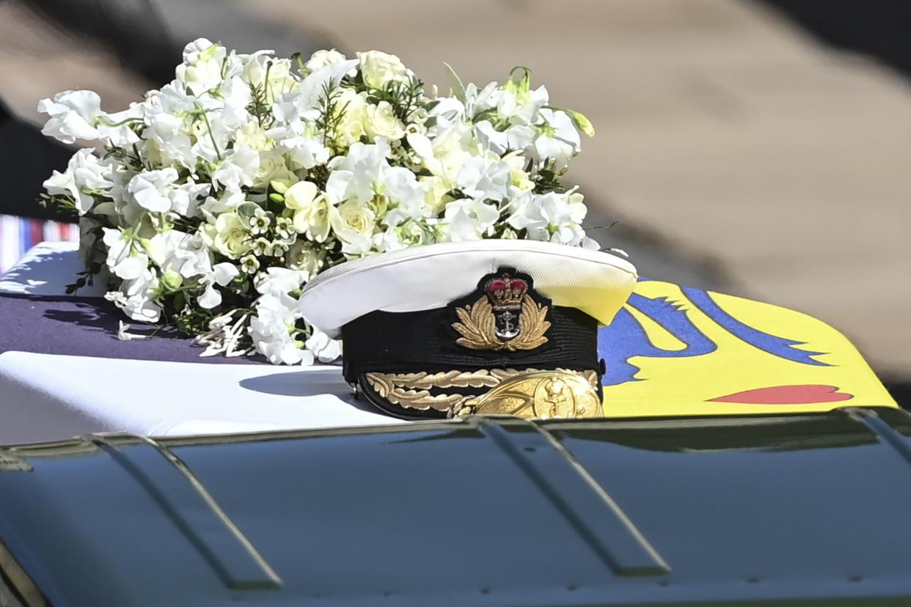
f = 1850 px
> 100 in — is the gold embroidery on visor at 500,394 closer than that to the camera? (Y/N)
Y
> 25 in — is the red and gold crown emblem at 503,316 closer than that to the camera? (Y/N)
N
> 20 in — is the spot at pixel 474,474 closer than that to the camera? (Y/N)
N
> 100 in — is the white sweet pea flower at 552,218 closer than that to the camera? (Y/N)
Y
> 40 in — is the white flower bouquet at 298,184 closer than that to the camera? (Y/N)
N
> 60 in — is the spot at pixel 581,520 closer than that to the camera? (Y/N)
Y
